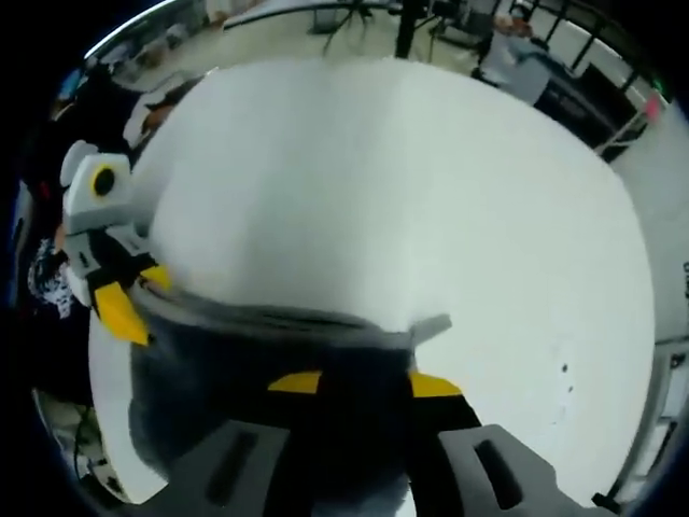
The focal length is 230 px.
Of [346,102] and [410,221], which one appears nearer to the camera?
[410,221]

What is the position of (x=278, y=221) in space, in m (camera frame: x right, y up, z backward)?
(-0.066, 0.040, -0.179)

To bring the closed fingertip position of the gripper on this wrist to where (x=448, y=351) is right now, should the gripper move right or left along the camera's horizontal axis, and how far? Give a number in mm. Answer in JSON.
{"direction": "right", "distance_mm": 58}

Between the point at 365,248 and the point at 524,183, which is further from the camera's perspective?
the point at 524,183

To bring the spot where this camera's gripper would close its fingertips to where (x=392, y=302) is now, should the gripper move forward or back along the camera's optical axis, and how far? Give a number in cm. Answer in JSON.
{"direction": "forward", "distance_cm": 4.0}

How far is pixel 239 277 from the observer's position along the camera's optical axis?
0.164m

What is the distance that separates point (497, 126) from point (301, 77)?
0.302 metres

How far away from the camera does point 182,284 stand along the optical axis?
158 millimetres

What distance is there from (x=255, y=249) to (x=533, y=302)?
0.258m

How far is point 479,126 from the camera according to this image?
236mm

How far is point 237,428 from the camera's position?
5.5 cm

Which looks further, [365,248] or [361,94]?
[361,94]

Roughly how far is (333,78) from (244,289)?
1.020 ft

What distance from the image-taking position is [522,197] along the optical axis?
0.680 ft

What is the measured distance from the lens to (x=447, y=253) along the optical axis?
181mm

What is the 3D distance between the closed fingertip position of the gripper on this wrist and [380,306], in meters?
0.048

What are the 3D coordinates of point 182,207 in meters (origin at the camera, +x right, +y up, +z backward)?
(-0.181, 0.065, -0.178)

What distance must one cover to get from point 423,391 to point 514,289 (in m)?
0.151

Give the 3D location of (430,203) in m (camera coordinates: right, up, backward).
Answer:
(0.064, 0.060, -0.193)

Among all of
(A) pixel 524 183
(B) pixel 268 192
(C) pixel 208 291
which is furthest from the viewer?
(A) pixel 524 183

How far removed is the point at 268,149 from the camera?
0.657ft

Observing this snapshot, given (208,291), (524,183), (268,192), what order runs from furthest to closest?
(524,183) > (268,192) > (208,291)

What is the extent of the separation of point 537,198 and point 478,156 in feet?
0.309

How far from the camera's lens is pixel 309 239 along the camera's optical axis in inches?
6.94

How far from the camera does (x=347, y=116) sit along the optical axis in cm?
21.9

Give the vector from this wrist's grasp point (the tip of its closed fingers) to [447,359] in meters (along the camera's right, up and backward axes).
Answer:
(0.057, -0.013, -0.030)

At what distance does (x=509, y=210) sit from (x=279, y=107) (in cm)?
29.7
